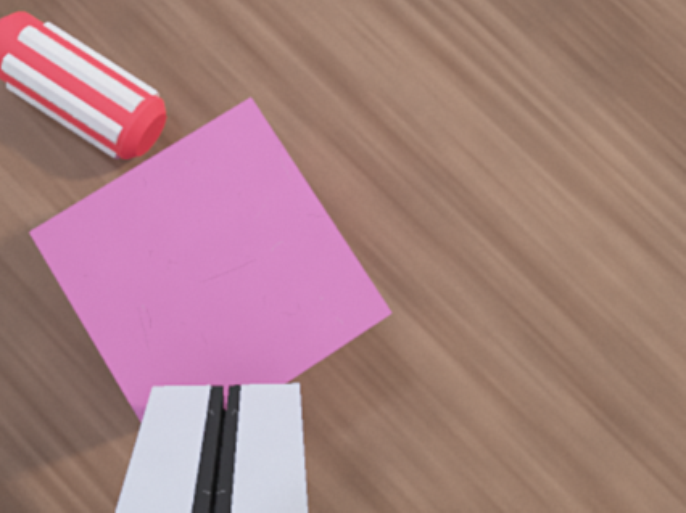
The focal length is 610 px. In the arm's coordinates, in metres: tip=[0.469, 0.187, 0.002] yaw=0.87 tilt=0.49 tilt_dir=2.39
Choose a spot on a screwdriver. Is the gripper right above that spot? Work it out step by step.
Screwdriver: pixel (57, 73)
Going straight down, the gripper lands at: (241, 382)
Error right in the picture: about -0.049 m
Error up in the picture: about 0.088 m
Picture right, in the arm's axes = (cos(yaw), sin(yaw)) = (cos(0.87), sin(0.87)) = (0.645, 0.764)
Picture up, in the arm's axes = (-sin(yaw), cos(yaw)) = (-0.764, 0.645)
Move = error right * picture right + error up * picture up = -0.049 * (0.645, 0.764) + 0.088 * (-0.764, 0.645) = (-0.099, 0.019) m
New position = tip + move = (0.469, 0.187) + (-0.099, 0.019) = (0.370, 0.206) m
Length of the move = sqrt((-0.099)^2 + 0.019^2) = 0.101 m
Lined up (within 0.02 m)? 0.101 >= 0.02, so no
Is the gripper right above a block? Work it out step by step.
Block: pixel (210, 266)
Going straight down, the gripper lands at: (241, 382)
Error right in the picture: about -0.004 m
Error up in the picture: about 0.032 m
Picture right, in the arm's axes = (cos(yaw), sin(yaw)) = (cos(0.87), sin(0.87)) = (0.645, 0.764)
Picture up, in the arm's axes = (-sin(yaw), cos(yaw)) = (-0.764, 0.645)
Move = error right * picture right + error up * picture up = -0.004 * (0.645, 0.764) + 0.032 * (-0.764, 0.645) = (-0.027, 0.018) m
New position = tip + move = (0.469, 0.187) + (-0.027, 0.018) = (0.442, 0.205) m
Length of the move = sqrt((-0.027)^2 + 0.018^2) = 0.032 m
Lined up (within 0.02 m)? 0.032 >= 0.02, so no
